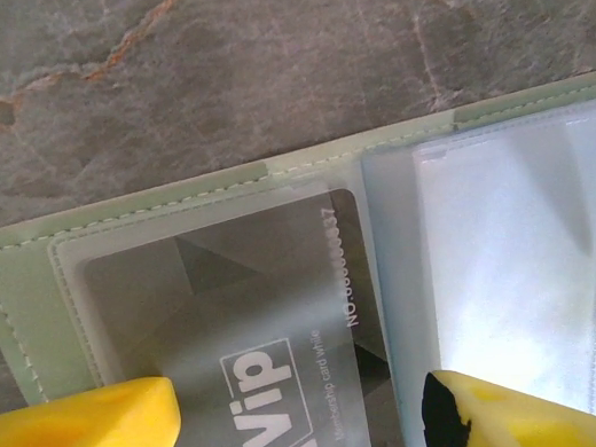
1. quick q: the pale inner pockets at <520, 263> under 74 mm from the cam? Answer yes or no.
no
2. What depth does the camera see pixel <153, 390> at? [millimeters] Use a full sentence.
Pixel <153, 390> sits 86 mm from the camera.
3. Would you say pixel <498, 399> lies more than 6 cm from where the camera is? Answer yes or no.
yes
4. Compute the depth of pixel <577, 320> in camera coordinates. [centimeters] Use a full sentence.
In this image, the depth of pixel <577, 320> is roughly 12.0 cm.
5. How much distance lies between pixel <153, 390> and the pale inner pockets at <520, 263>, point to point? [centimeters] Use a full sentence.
The Euclidean distance from pixel <153, 390> to the pale inner pockets at <520, 263> measures 8.5 cm.
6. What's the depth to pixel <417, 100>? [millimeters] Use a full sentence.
From the lens, pixel <417, 100> is about 98 mm away.
